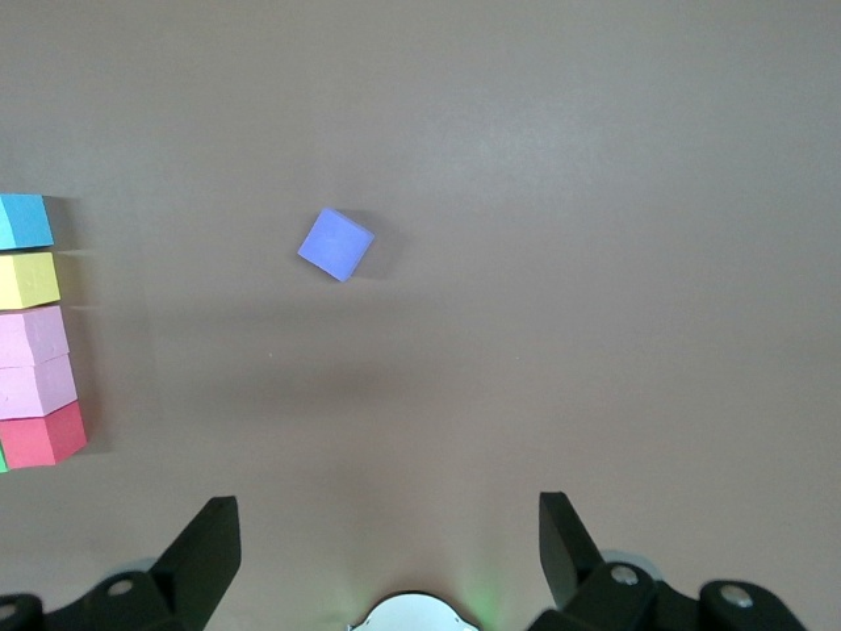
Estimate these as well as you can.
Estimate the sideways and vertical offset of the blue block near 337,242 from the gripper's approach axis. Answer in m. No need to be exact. Move 0.08 m left and 0.10 m up.
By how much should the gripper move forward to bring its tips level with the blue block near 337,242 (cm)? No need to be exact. Around 41 cm to go.
